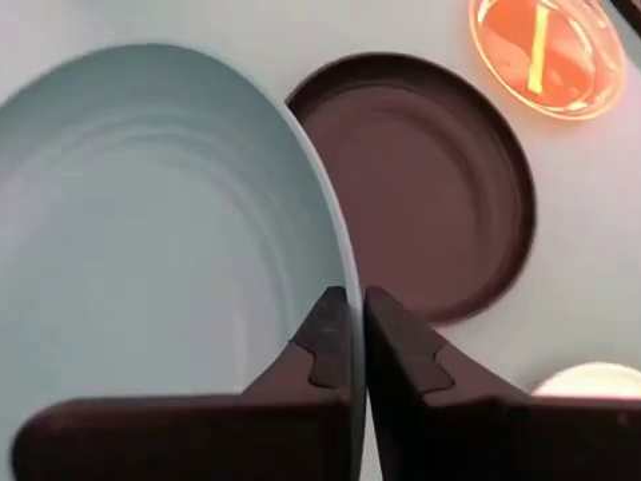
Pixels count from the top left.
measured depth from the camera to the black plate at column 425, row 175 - 31.4 cm
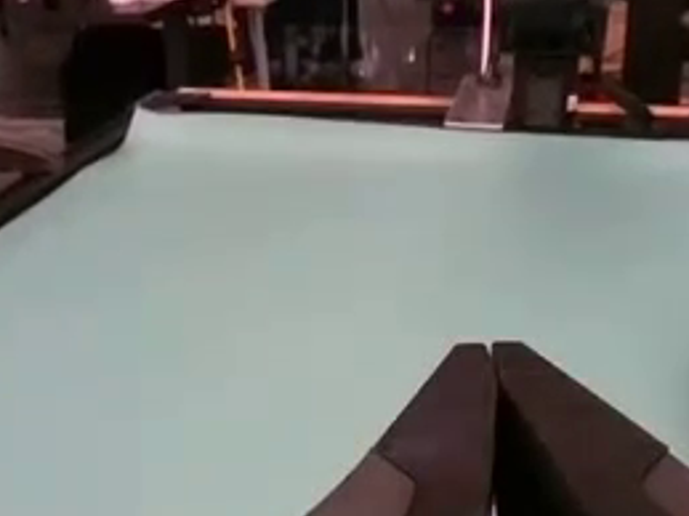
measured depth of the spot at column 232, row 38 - 265.3 cm
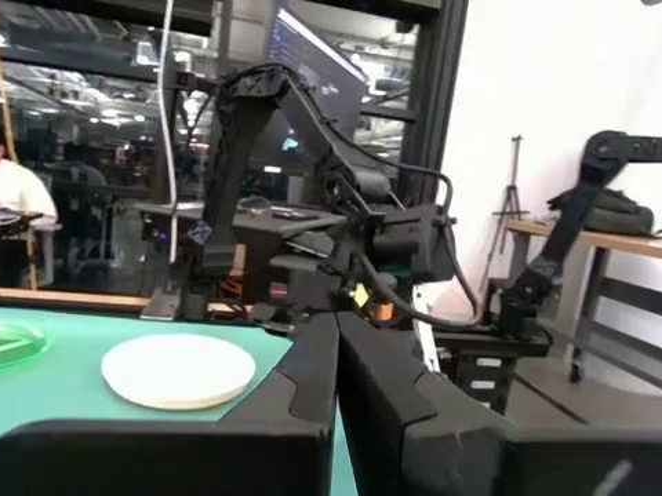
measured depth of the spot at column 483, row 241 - 391.7 cm
